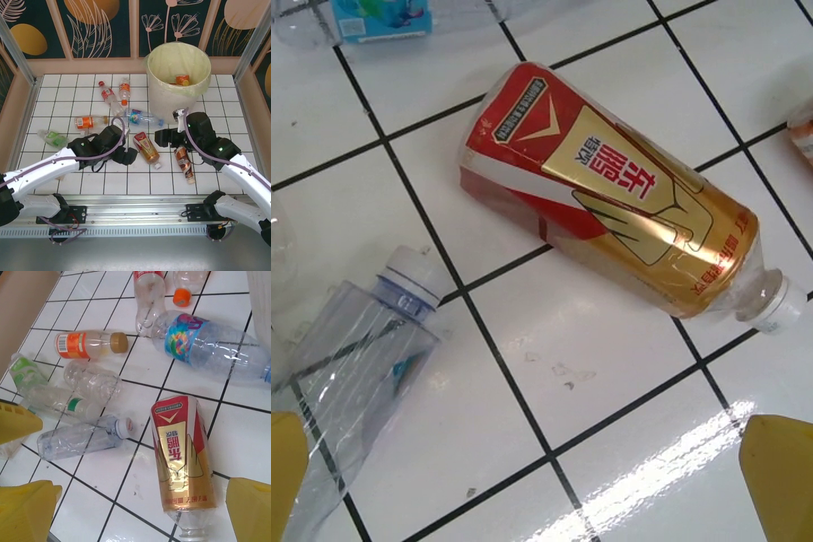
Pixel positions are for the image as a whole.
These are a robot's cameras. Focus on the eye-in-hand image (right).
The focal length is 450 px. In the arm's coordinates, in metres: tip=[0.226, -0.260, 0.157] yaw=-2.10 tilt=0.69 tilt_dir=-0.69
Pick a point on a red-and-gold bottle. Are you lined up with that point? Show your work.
Red-and-gold bottle: pixel (621, 203)
Where the gripper would land if lowered vertically: (485, 398)
Offset right in the image ≈ 0.054 m
Offset up in the image ≈ 0.086 m
Image right, in the arm's axes = (cos(yaw), sin(yaw)) = (cos(-2.10), sin(-2.10)) = (-0.505, -0.863)
Image up, in the arm's axes = (-sin(yaw), cos(yaw)) = (0.863, -0.505)
Move = offset right × image right + offset up × image up = 0.054 × (-0.505, -0.863) + 0.086 × (0.863, -0.505) = (0.047, -0.090) m
Goal = tip + move = (0.226, -0.260) + (0.047, -0.090) = (0.273, -0.350) m
Length of the move = √(0.047² + (-0.090)²) = 0.102 m
Lined up (within 0.02 m)? 0.102 ≥ 0.02, so no
